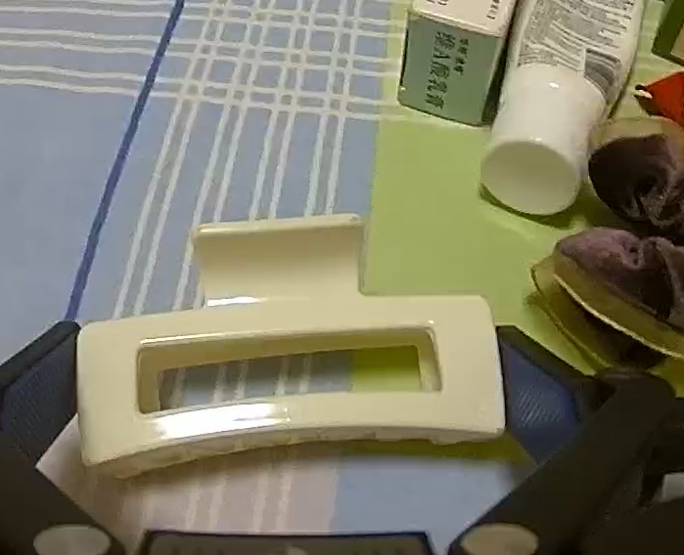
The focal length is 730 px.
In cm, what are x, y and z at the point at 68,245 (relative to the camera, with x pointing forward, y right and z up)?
(19.1, -7.4, 0.7)

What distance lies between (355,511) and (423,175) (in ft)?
0.310

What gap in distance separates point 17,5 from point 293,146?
0.122 metres

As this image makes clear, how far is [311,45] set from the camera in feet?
0.740

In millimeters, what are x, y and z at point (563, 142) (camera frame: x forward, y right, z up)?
(175, 56, 32)

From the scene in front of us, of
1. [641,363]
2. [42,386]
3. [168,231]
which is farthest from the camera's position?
[168,231]

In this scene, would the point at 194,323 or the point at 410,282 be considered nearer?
the point at 194,323

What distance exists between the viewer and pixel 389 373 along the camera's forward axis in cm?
15.6

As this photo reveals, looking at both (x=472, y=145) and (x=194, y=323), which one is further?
(x=472, y=145)

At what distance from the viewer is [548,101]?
18.3cm

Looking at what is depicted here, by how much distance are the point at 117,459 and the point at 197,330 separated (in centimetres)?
3.0

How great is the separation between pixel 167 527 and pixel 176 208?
0.087 m

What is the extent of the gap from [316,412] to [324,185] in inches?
3.25

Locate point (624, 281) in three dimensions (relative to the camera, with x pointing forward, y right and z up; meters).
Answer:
(0.147, 0.060, -0.002)

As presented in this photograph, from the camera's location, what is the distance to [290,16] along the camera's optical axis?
23.2cm

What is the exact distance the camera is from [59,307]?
7.14 inches

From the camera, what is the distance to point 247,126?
0.211m

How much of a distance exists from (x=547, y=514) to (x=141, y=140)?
6.75 inches

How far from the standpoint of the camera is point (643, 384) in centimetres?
10.0

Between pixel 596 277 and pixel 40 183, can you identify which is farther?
pixel 40 183

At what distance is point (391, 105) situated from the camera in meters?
0.215

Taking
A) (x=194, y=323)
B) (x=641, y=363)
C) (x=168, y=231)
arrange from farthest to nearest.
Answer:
(x=168, y=231) → (x=641, y=363) → (x=194, y=323)

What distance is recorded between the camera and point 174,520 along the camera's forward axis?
15.8 centimetres
